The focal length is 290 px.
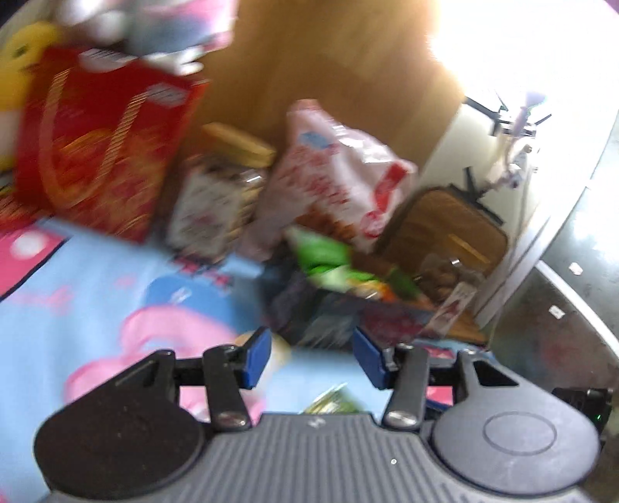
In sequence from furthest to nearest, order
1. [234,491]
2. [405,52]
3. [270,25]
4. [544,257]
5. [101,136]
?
1. [544,257]
2. [405,52]
3. [270,25]
4. [101,136]
5. [234,491]

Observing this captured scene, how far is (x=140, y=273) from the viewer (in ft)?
0.84

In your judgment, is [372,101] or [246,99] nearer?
[246,99]

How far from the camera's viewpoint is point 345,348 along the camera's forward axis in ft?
1.05

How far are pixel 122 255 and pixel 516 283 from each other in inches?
32.05

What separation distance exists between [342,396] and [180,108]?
318 mm

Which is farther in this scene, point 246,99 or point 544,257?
point 544,257

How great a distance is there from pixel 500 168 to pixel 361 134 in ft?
0.99

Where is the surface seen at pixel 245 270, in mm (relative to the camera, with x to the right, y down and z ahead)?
(-93, 6, 369)

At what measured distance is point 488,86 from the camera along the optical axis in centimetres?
39.1

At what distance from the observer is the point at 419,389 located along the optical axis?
71mm

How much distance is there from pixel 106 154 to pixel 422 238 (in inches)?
20.46

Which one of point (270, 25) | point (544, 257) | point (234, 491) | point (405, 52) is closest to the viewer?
point (234, 491)

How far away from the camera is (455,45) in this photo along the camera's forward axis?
331mm

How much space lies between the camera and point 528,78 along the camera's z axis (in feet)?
1.07

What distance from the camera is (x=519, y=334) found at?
579mm

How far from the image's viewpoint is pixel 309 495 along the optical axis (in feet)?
0.12

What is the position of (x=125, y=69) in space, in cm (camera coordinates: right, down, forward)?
(-17.6, -18.2, 17.5)

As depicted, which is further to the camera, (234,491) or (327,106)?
(327,106)

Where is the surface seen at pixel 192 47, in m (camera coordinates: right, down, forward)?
(-0.124, -0.219, 0.207)

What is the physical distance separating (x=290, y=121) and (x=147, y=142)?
0.20m

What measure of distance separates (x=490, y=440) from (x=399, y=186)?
44.6 cm

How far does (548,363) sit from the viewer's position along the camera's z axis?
48.6 centimetres
